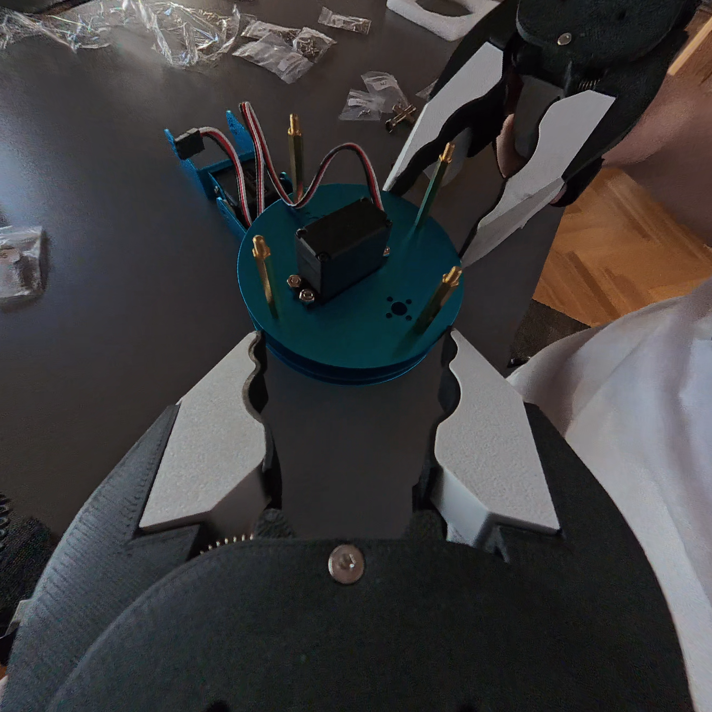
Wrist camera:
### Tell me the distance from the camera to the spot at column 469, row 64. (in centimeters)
approx. 16.9 centimetres

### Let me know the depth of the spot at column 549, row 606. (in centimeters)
approx. 4.5 centimetres

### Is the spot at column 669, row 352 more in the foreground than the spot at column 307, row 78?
yes

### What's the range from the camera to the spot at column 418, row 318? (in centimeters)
approx. 13.9 centimetres

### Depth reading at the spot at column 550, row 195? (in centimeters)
approx. 15.6 centimetres

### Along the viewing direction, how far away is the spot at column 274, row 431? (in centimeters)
approx. 17.7 centimetres

